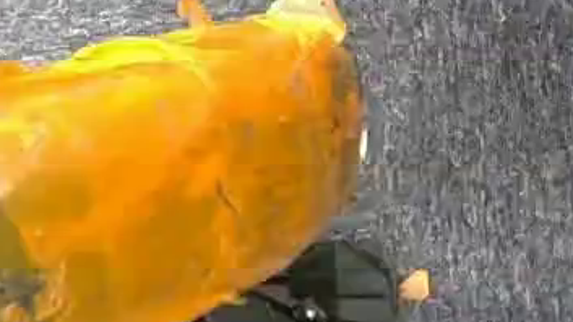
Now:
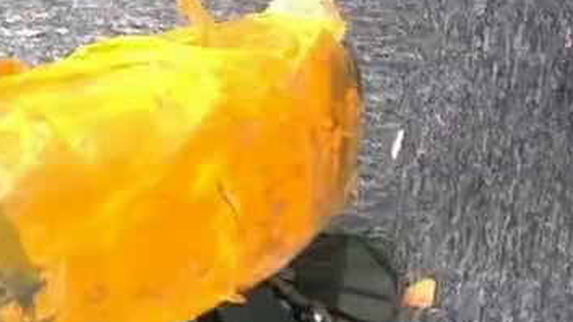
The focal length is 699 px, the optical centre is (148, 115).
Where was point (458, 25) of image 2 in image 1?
[397, 20]
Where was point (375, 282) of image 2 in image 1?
[369, 282]
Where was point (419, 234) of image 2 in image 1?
[402, 228]
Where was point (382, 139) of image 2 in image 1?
hidden
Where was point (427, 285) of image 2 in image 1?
[420, 276]
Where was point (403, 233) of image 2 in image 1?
[386, 230]
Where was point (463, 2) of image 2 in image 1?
out of view
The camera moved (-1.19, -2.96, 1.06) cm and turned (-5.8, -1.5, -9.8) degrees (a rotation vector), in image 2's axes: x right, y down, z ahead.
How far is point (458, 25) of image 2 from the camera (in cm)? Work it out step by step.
Same point in image 1: (397, 20)
Lens distortion: small
Without the rotation = (397, 20) rotated by (5.8, 1.5, 9.8) degrees = (441, -7)
Parallax in y = -7 - 25 = -32 px
Pixels from centre = -7 - 115 = -122 px
Depth = (focal length * move down - pixels from centre * move ahead) / parallax = (699 * (-2.96) - (-122) * 1.06) / (-32) = (-2069.04 - (-129.32)) / (-32) = -1939.72 / (-32) = 60.6 cm
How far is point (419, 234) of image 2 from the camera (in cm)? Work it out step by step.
Same point in image 1: (402, 228)
Lens distortion: small
Without the rotation = (402, 228) rotated by (5.8, 1.5, 9.8) degrees = (402, 200)
Parallax in y = 200 - 234 = -34 px
Pixels from centre = 200 - 115 = 85 px
Depth = (focal length * move down - pixels from centre * move ahead) / parallax = (699 * (-2.96) - 85 * 1.06) / (-34) = (-2069.04 - 90.1) / (-34) = -2159.14 / (-34) = 63.5 cm
